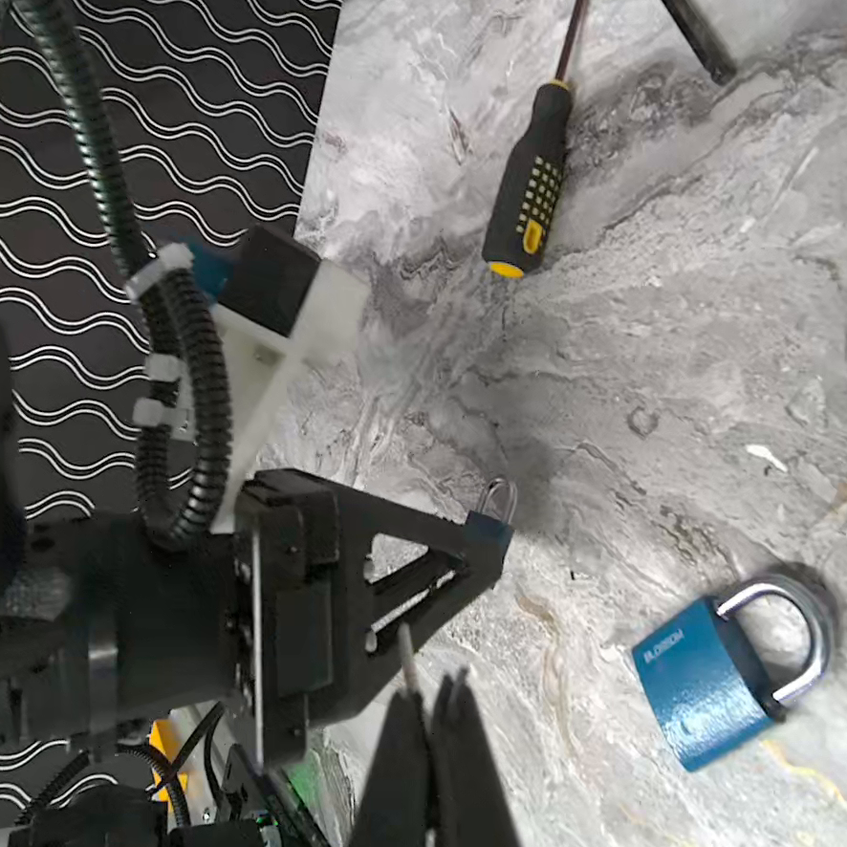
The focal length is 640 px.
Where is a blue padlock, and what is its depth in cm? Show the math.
Position in the image: (714, 694)
Opposite edges: (653, 712), (827, 605)
Size in the image = sqrt((827 - 653)^2 + (712 - 605)^2) = 204 px
True size: about 6.2 cm
Depth = focal length * true size / size in the image = 640 * 6.2 / 204 = 19.5 cm
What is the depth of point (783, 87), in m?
0.23
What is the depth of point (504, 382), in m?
0.33
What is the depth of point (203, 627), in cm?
18.3
